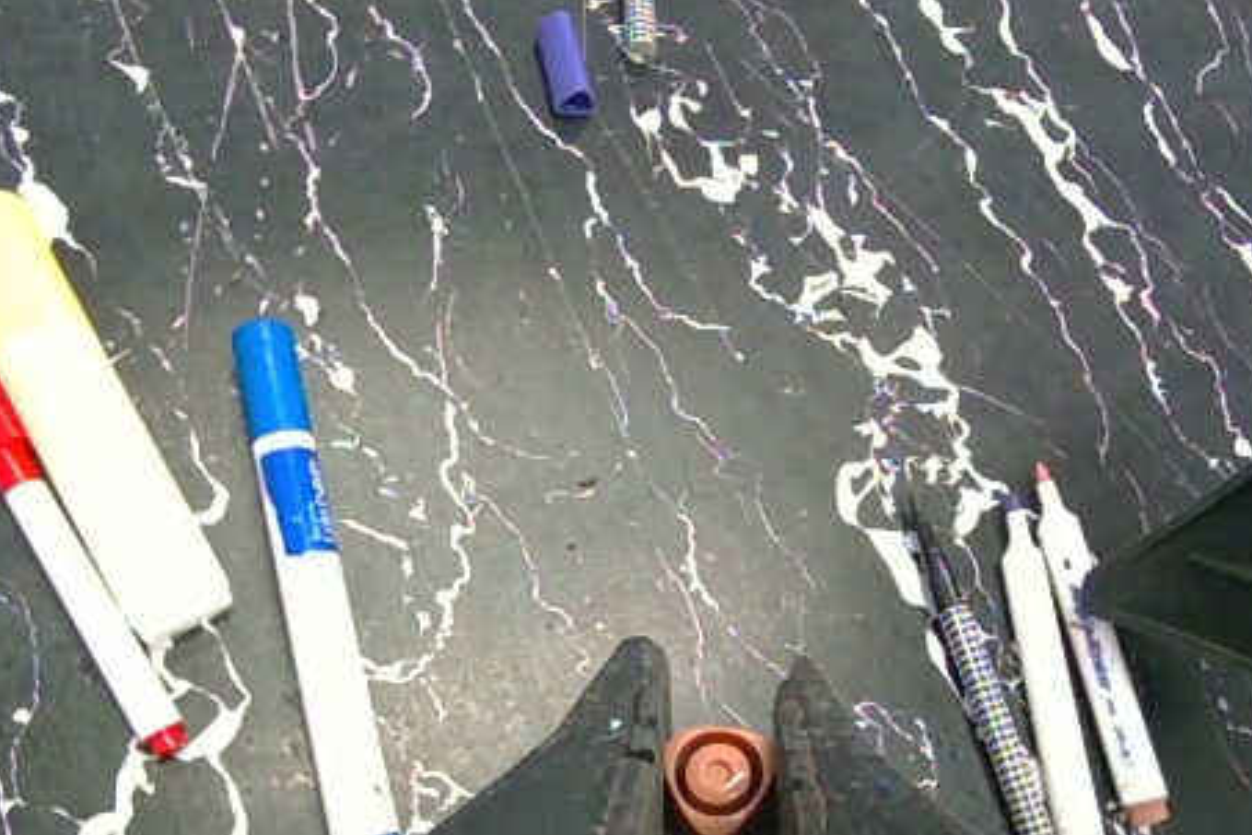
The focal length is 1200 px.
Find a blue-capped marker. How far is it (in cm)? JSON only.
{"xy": [335, 698], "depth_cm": 27.8}
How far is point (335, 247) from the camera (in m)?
0.329
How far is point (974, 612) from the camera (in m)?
0.355
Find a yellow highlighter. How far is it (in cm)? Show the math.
Pixel: (114, 485)
Opposite edges: (29, 436), (122, 387)
Size in the image = sqrt((122 - 29)^2 + (436 - 387)^2) = 105 px
Actual size ≈ 2.3 cm
Distance from the camera = focal length * actual size / size in the image = 1200 * 2.3 / 105 = 26.3 cm
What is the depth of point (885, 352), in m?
0.375
